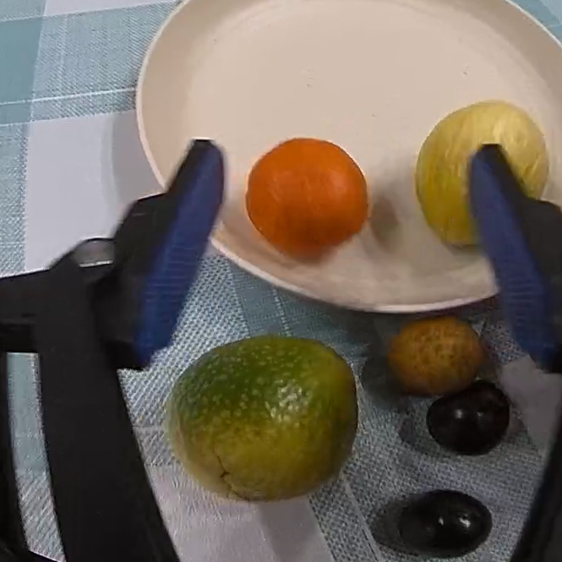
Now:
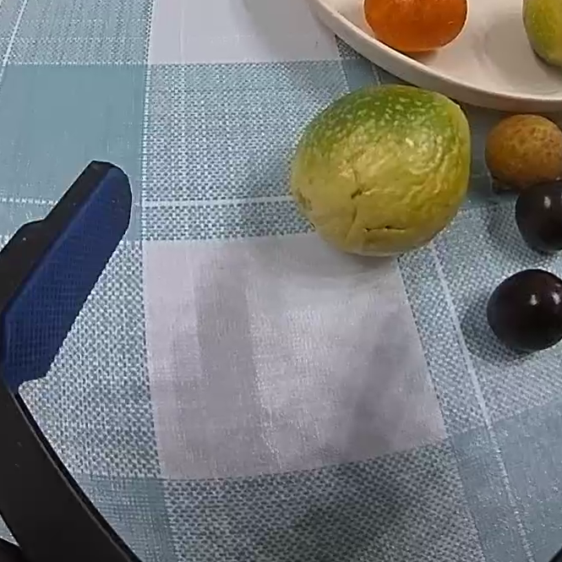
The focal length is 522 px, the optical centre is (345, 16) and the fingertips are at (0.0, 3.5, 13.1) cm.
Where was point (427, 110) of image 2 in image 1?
[290, 388]
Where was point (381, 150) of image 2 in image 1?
[240, 441]
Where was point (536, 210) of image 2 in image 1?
[448, 422]
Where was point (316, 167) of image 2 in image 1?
[181, 444]
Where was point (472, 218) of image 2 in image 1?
[381, 430]
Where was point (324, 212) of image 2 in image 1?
[199, 479]
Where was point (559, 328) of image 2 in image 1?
[470, 544]
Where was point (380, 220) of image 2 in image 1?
[255, 494]
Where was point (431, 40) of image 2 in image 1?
[325, 241]
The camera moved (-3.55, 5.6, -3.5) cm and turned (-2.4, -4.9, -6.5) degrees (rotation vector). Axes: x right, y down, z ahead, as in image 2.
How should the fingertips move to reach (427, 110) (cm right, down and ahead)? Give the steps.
In image 1: (290, 388)
Lens distortion: too large to triangulate
Estimated depth ≈ 13.8 cm
Right of the camera = (x - centre x) · depth / focal length = (427 - 345) · 13.8 / 522 = 2.2 cm
Down from the camera = (y - centre y) · depth / focal length = (110 - 16) · 13.8 / 522 = 2.5 cm
From the fingertips = (right, down, depth) - fingertips = (2.2, 2.5, 13.8) - (0.0, 3.5, 13.1) = (2.2, -1.0, 0.7) cm
Would the fingertips close on that exact spot? maybe
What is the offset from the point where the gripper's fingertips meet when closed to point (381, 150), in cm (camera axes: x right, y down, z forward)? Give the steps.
In image 1: (240, 441)
Lens distortion: too large to triangulate
Estimated depth ≈ 12.8 cm
Right of the camera = (x - centre x) · depth / focal length = (381 - 345) · 12.8 / 522 = 0.9 cm
Down from the camera = (y - centre y) · depth / focal length = (150 - 16) · 12.8 / 522 = 3.3 cm
From the fingertips = (right, down, depth) - fingertips = (0.9, 3.3, 12.8) - (0.0, 3.5, 13.1) = (0.9, -0.2, -0.3) cm
Would the fingertips close on that exact spot? yes
